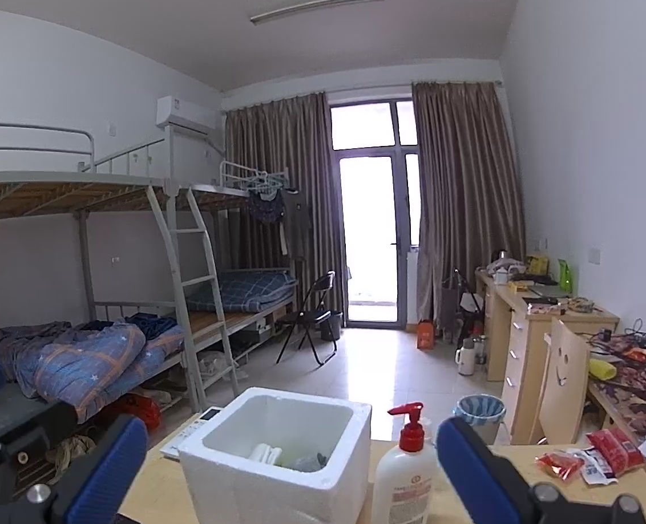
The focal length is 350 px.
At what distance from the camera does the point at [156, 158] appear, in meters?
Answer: 3.030
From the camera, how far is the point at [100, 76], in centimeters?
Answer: 230.4
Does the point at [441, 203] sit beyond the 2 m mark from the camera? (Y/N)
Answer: Y
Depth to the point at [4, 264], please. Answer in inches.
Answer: 61.6
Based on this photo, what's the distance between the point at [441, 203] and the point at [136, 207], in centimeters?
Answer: 283.9
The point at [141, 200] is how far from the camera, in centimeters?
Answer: 231.2
